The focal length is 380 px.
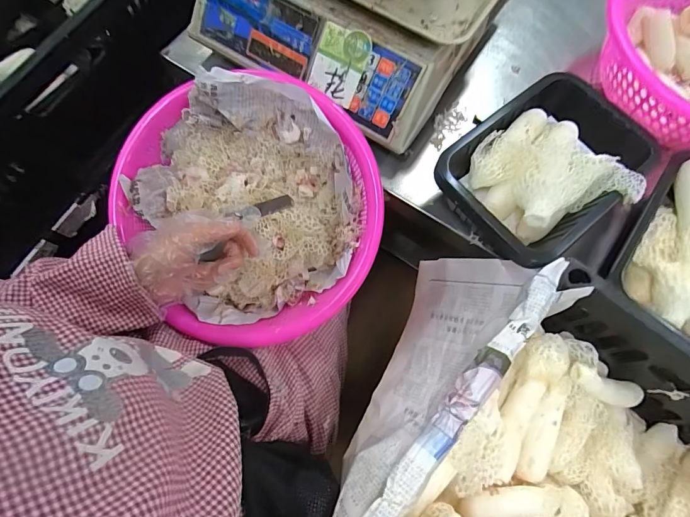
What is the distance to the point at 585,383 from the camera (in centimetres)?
39.3

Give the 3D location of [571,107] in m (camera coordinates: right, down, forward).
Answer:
(0.267, -0.177, 0.450)

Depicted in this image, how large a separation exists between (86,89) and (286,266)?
383mm

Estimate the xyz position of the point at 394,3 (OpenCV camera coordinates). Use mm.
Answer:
(52, -267, 400)

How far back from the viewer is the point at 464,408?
32.5 centimetres

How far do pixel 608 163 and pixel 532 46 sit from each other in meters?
0.248

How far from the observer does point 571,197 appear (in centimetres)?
38.7

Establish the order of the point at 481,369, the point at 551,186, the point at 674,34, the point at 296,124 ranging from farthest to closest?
the point at 674,34 > the point at 296,124 > the point at 551,186 > the point at 481,369

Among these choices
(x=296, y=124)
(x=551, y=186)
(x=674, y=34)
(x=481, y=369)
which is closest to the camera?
(x=481, y=369)

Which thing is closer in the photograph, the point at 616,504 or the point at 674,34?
the point at 616,504

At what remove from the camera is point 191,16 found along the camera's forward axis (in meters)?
0.472

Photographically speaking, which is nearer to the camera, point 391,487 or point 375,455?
point 391,487

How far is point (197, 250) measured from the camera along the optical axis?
1.230 ft

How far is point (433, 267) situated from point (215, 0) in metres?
0.421

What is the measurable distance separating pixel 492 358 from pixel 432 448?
0.303 ft

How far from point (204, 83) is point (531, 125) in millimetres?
353

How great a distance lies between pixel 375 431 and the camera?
43.6cm

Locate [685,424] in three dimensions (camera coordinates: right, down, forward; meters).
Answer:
(0.382, 0.186, 0.428)

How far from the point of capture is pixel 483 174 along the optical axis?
1.378 ft

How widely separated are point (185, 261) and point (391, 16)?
1.087 ft

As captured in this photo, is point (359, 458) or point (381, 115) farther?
point (381, 115)

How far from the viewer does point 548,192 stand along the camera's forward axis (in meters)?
0.374

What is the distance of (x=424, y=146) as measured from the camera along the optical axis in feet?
1.629
